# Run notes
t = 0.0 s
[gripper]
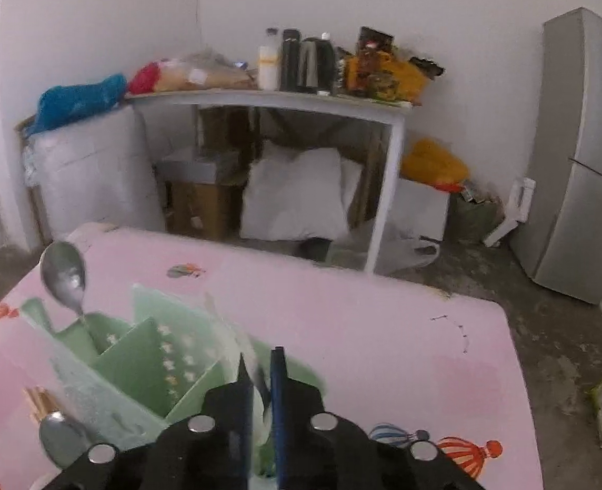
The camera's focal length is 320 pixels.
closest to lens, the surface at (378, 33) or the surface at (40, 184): the surface at (40, 184)
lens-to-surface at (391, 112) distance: 84.8 cm
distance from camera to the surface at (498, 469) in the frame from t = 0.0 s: 21.1 cm
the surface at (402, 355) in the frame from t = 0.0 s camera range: 34.3 cm
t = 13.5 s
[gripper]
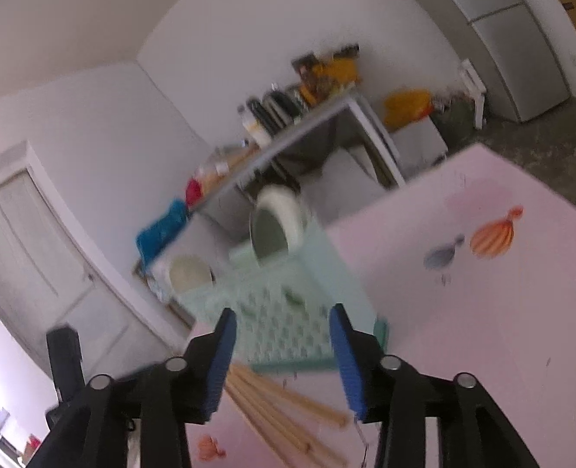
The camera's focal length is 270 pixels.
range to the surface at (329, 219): 160.1 cm
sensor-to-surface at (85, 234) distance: 138.1 cm
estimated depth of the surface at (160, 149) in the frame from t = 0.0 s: 176.0 cm
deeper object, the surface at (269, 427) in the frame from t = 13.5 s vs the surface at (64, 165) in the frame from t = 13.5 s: the surface at (64, 165) in the frame from t = 13.5 s
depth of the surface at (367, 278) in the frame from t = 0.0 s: 47.8 cm
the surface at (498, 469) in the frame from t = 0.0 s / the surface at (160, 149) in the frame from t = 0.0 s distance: 201.7 cm
